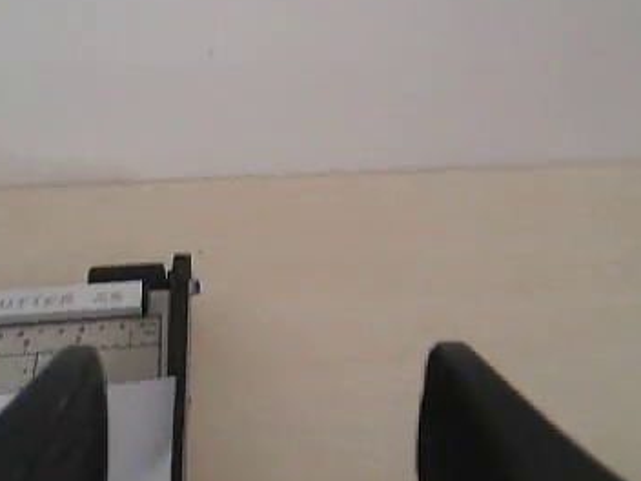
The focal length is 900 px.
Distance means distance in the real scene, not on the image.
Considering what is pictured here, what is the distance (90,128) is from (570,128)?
0.31m

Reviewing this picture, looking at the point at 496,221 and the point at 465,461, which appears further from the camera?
the point at 496,221

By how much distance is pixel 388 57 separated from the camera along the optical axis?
53.5 cm

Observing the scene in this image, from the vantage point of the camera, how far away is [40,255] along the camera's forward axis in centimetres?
54.4

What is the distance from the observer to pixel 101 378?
0.11 metres

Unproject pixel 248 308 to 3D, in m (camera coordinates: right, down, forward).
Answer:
(-0.041, 0.039, 0.511)

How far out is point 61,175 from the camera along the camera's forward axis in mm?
587

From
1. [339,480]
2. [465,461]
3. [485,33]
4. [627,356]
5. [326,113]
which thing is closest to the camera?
[465,461]

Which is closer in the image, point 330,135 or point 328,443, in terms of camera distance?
point 328,443

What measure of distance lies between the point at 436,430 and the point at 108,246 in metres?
0.46

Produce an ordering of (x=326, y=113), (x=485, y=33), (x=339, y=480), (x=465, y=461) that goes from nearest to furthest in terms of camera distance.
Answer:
(x=465, y=461) < (x=339, y=480) < (x=485, y=33) < (x=326, y=113)

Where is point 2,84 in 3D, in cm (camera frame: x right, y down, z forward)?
(-19.3, -9.5, 53.2)

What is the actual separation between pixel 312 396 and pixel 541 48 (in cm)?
24.7

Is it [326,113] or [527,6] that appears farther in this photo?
[326,113]

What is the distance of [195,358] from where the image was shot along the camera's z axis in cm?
48.6

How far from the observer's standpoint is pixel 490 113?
571 millimetres

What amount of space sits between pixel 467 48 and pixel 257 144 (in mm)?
145

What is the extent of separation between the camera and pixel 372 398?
1.526 ft

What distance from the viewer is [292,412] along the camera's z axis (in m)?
0.46

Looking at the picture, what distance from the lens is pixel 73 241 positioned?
0.55 metres

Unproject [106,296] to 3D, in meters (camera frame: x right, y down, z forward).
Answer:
(-0.109, 0.028, 0.457)

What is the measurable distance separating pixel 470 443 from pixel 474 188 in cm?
50.4

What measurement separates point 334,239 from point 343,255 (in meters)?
0.02
